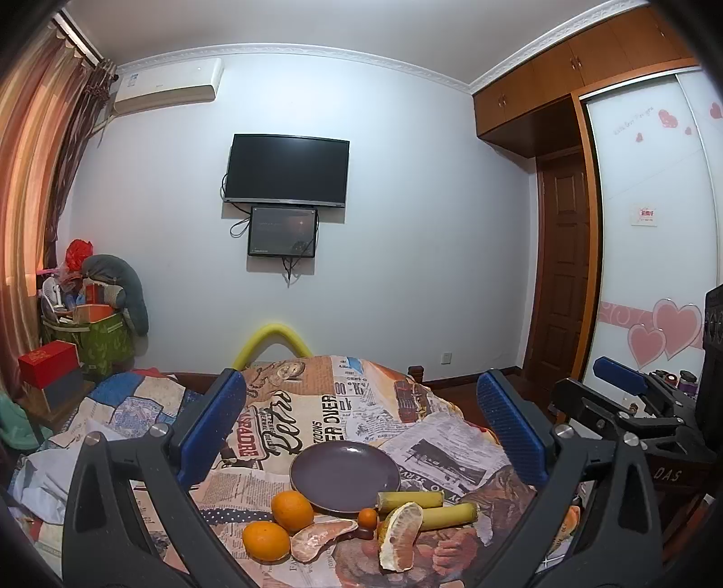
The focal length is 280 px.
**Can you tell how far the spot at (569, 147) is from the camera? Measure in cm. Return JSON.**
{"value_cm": 154.6}

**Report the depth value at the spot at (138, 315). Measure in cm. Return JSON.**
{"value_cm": 127.6}

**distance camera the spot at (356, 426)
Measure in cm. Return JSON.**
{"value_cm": 62.2}

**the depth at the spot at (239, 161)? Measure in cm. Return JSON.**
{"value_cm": 139.2}

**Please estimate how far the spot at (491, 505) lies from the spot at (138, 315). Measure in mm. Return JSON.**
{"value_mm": 1849}

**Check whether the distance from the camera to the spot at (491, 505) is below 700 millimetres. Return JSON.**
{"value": true}

